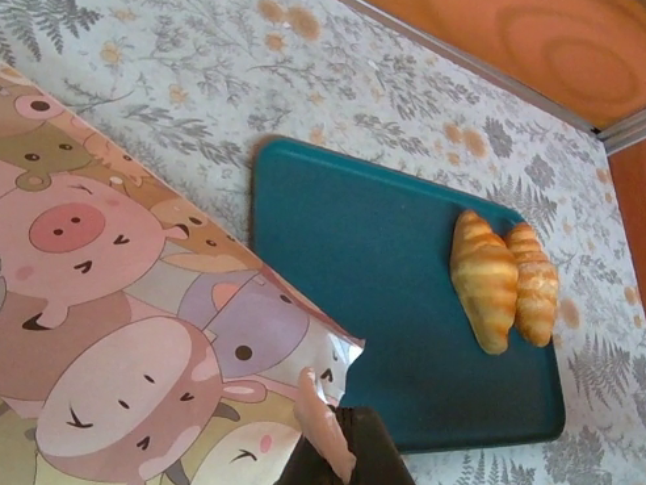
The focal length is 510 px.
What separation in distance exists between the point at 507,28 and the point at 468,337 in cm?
44.5

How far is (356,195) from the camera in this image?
1.648 ft

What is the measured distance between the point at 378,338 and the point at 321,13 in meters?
0.359

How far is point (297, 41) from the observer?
0.533m

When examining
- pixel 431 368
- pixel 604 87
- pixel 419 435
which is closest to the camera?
pixel 419 435

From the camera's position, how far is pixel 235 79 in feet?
1.543

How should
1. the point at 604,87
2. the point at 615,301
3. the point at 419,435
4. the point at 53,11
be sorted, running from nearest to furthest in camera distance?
1. the point at 53,11
2. the point at 419,435
3. the point at 615,301
4. the point at 604,87

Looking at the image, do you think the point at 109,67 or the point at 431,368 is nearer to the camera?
the point at 109,67

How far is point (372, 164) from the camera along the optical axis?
20.49 inches

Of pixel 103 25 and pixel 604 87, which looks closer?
pixel 103 25

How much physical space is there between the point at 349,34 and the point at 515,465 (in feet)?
1.625

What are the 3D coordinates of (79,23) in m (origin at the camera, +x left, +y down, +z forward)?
(0.190, -0.171, 0.403)

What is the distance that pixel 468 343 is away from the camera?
52.0 cm

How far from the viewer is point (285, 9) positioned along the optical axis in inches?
21.18

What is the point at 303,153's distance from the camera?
1.575 ft

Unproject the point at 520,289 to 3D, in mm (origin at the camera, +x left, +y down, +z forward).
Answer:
(-214, 51, 550)

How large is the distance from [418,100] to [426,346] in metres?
0.299

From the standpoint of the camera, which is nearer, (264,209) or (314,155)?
(264,209)

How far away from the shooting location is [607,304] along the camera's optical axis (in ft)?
2.321

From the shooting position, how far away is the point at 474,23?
0.694 m

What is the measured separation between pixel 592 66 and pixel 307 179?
0.563 metres

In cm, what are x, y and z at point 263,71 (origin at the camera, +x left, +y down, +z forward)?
(5.7, -16.3, 49.3)

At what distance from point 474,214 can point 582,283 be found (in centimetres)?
24.9
